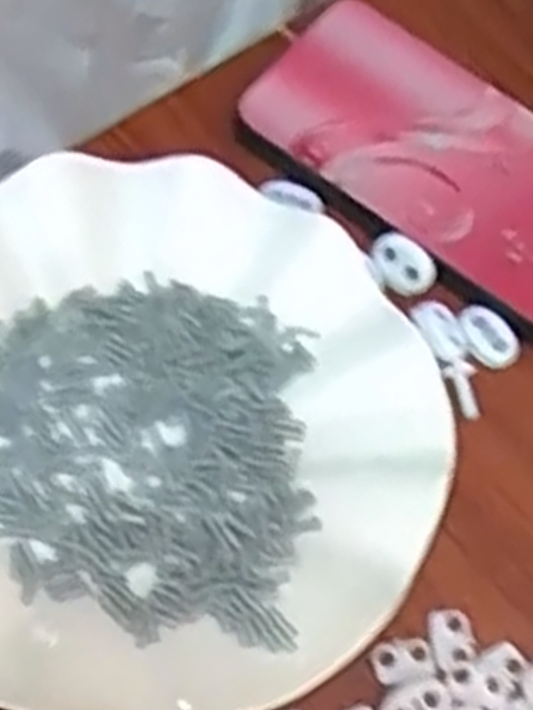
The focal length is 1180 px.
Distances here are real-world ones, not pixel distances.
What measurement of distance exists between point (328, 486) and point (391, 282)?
0.270 ft

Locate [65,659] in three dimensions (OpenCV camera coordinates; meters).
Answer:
(-0.057, 0.086, 0.323)

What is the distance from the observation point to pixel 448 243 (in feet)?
1.376

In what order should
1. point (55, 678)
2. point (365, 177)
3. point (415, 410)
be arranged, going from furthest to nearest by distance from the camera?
point (365, 177)
point (415, 410)
point (55, 678)

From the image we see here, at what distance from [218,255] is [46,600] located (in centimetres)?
13.1

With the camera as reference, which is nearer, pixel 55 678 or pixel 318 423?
pixel 55 678

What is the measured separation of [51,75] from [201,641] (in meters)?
0.483

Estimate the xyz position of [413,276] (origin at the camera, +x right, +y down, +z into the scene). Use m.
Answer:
(0.050, -0.026, 0.415)

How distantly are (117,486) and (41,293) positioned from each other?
0.234ft

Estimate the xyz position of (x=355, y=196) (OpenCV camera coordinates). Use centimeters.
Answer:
(3.0, -5.4, 42.1)

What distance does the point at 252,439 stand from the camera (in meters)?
0.375

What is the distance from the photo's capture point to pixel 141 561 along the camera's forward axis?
0.352 metres

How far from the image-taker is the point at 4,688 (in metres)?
0.310

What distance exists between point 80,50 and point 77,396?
1.320 feet

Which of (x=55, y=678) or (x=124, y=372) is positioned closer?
(x=55, y=678)

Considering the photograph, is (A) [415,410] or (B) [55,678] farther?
(A) [415,410]

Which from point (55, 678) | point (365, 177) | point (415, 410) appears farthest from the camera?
point (365, 177)

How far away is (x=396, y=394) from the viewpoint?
1.247ft

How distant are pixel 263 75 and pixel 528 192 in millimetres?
104

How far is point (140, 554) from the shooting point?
352 millimetres

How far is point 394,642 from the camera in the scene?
0.358m

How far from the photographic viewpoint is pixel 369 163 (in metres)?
0.426

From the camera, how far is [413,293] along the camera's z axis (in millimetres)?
416
